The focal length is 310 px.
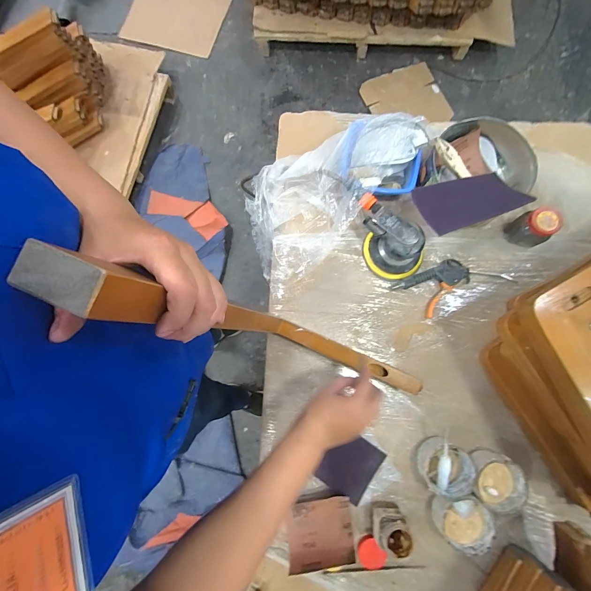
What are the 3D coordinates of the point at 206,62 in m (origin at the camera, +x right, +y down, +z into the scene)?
(-0.458, -1.204, 1.586)

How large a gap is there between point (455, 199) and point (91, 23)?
224.2 centimetres

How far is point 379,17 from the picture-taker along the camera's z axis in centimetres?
138.7

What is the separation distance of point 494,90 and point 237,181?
1.308 meters

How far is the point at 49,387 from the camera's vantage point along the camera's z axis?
0.177m

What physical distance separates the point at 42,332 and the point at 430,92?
185.4cm

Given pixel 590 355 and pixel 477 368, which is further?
pixel 477 368

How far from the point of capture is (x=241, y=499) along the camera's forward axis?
0.338 metres

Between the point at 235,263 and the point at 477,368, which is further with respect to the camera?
the point at 235,263

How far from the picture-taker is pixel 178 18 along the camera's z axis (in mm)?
1635

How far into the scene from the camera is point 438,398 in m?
0.566

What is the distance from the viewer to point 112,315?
170 millimetres

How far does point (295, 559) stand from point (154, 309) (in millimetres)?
513

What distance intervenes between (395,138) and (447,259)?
0.253 metres

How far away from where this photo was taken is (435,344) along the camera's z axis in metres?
0.587

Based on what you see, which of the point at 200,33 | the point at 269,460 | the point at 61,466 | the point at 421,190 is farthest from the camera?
the point at 200,33

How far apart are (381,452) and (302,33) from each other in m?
1.760

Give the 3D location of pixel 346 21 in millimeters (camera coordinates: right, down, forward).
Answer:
(237, -1276, 1434)

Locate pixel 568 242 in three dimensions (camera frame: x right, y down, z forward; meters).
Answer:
(0.544, -0.106, 0.612)

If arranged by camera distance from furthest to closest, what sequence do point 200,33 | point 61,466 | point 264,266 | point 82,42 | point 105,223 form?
point 200,33 → point 82,42 → point 264,266 → point 105,223 → point 61,466

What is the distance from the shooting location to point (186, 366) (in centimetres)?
36.2

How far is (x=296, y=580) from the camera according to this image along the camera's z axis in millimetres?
501

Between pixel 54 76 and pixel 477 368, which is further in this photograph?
pixel 54 76
